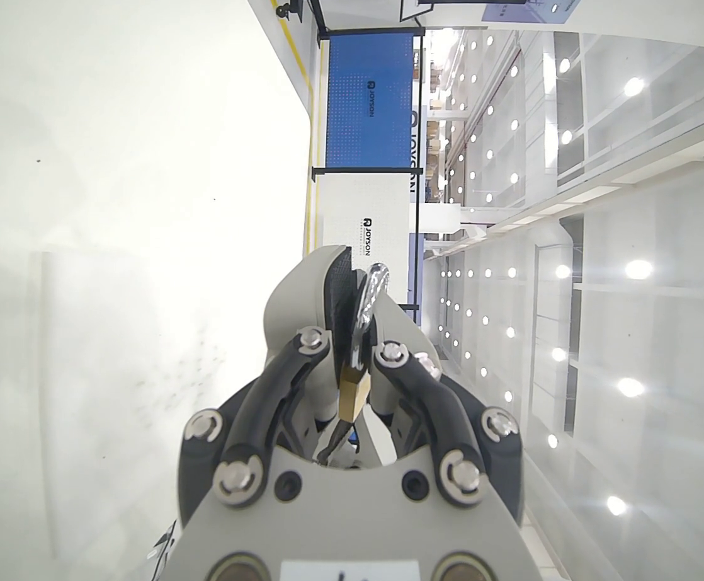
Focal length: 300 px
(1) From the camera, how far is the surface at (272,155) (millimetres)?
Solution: roughly 472 mm
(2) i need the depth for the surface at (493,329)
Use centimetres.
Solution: roughly 977.4 cm
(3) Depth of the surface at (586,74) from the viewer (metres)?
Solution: roughly 6.416 m
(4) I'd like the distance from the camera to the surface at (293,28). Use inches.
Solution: roughly 89.6 in
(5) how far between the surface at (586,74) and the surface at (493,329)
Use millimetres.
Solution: roughly 7295 mm
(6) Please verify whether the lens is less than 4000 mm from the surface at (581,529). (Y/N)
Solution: N
